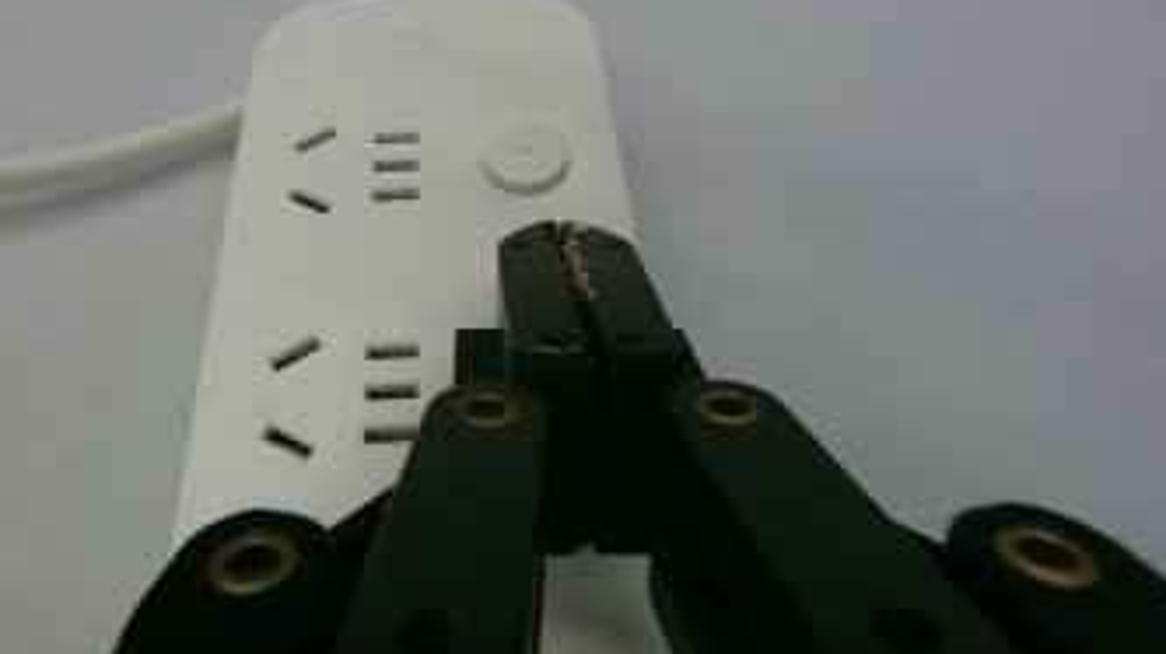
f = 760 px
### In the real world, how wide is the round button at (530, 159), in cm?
Around 1.3 centimeters

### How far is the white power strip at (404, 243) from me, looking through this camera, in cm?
Around 11.5 centimeters

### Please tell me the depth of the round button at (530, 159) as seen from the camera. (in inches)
Around 4.8 inches

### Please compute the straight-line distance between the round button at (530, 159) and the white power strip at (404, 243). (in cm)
Around 2.4 centimeters

